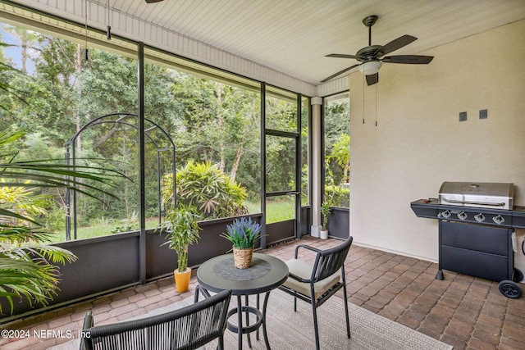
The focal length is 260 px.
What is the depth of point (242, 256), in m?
2.033
